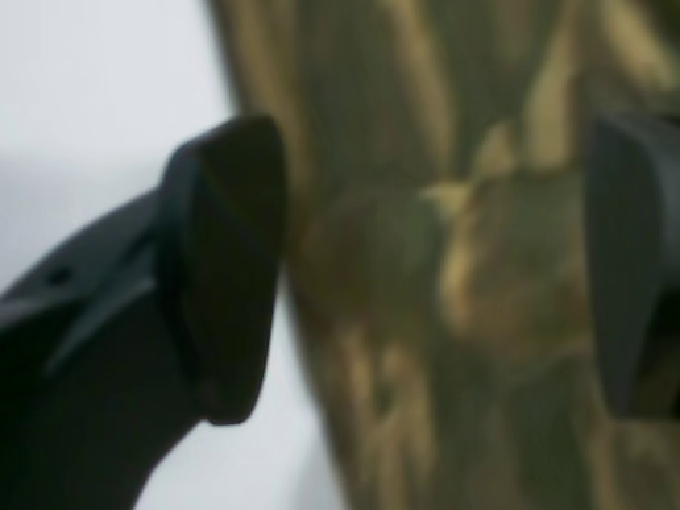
Question: How far off is the spot at pixel (456, 244) from whoever took this picture? Give it in m. Digits only.
Answer: 0.18

Question: the depth at the spot at pixel (584, 407)? Give it in m. Digits only.
Answer: 0.18

Question: depth of the spot at pixel (469, 158)
Give it in m. Digits only.
Answer: 0.18

Question: Between the spot at pixel (285, 94) and the spot at pixel (679, 226), which is further from where the shot was taken?
Answer: spot at pixel (285, 94)

